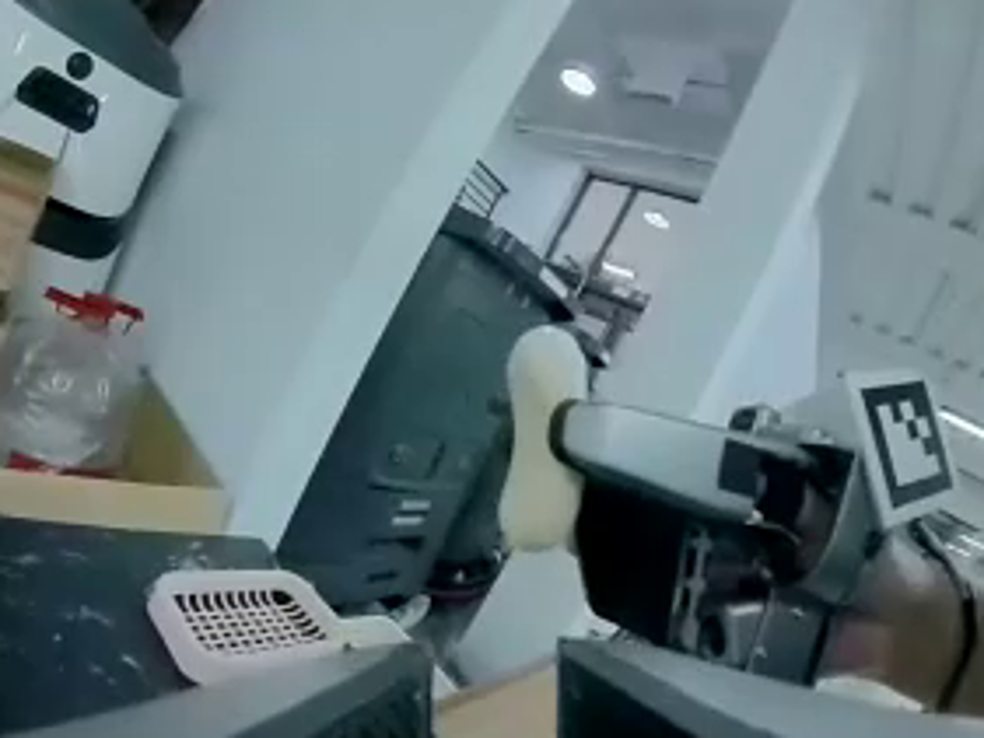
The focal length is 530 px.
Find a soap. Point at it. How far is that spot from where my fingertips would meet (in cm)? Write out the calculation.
Where the fingertips would meet: pixel (535, 627), depth: about 11.0 cm
Soap: pixel (534, 442), depth: about 19.0 cm
Ahead = object depth - fingertip depth = 19.0 - 11.0 = 8.0 cm
Right of the fingertips: about 0.5 cm
Down from the fingertips: about -3.2 cm
Total distance = sqrt(ahead^2 + right^2 + down^2) = sqrt(8.0^2 + 0.5^2 + (-3.2)^2) = 8.6 cm
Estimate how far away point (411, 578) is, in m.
1.261
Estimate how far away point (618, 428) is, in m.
0.178
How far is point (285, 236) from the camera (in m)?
0.751
